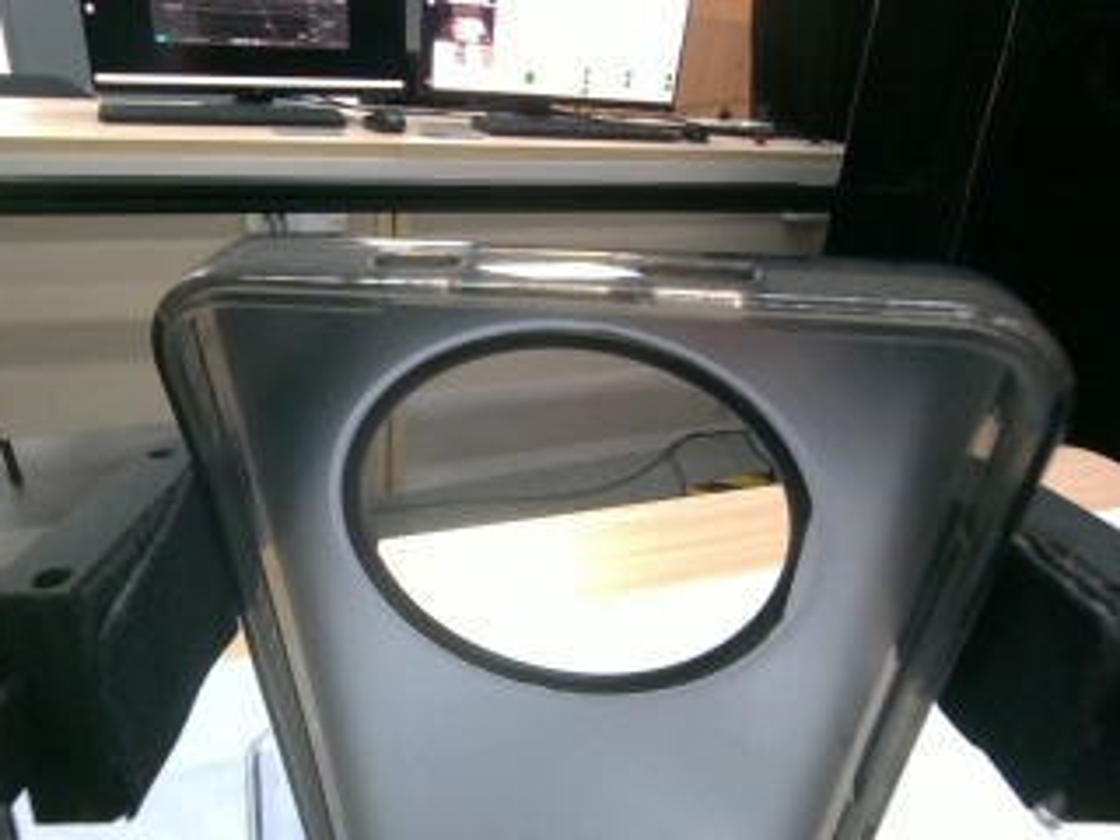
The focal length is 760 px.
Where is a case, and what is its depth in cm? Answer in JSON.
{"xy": [887, 369], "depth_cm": 6.5}
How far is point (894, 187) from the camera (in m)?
1.274
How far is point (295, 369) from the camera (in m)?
0.071
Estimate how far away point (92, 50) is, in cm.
136.9
